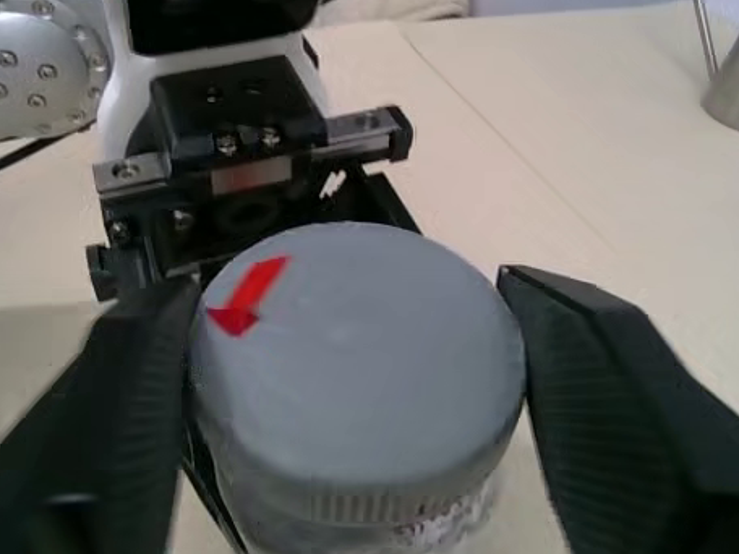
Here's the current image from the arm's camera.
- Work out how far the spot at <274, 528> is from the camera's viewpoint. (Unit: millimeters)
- 90 mm
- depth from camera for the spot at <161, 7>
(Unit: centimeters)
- 11.6 cm
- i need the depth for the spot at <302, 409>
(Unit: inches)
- 3.3 in
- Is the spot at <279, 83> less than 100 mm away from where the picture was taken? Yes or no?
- No
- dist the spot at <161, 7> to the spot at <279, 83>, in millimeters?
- 35 mm
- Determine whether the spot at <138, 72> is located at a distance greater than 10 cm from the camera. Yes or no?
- Yes
